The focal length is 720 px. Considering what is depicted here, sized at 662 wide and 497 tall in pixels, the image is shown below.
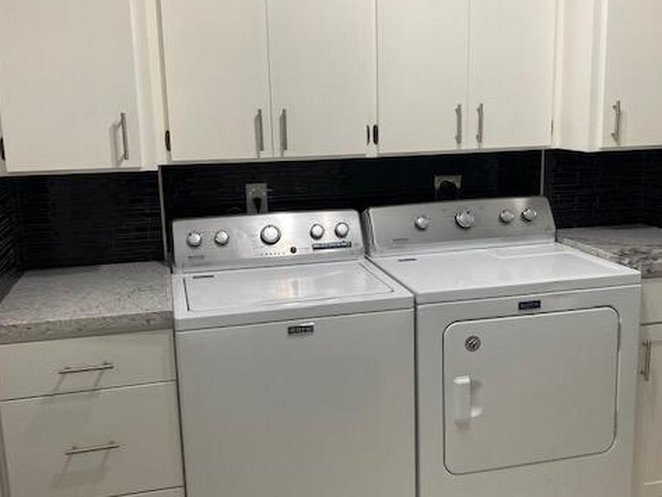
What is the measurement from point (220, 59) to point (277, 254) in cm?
67

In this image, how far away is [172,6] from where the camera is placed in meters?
2.20

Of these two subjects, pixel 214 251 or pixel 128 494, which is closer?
pixel 128 494

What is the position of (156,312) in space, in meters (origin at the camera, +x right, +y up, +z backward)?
(-0.48, -0.18, -2.00)

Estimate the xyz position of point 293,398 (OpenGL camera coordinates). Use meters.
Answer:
(-0.11, -0.43, -2.05)

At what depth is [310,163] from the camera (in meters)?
2.72

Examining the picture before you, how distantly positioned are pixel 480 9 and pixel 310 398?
1.40 meters

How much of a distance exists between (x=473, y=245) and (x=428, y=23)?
0.82m

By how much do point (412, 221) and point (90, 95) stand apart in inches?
46.1

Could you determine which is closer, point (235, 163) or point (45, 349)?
point (45, 349)

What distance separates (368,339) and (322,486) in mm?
465

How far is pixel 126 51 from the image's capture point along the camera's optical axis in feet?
7.08

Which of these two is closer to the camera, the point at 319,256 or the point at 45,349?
the point at 45,349

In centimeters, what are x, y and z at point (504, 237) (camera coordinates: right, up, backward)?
(66, 4, -271)

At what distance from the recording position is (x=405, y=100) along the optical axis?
243 cm

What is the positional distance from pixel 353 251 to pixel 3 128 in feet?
3.89

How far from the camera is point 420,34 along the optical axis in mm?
2391

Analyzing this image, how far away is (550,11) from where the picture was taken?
2.48 m

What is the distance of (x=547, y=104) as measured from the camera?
2.55 m

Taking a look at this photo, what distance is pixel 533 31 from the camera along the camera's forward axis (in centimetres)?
248

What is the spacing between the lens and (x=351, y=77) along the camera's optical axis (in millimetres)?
2368
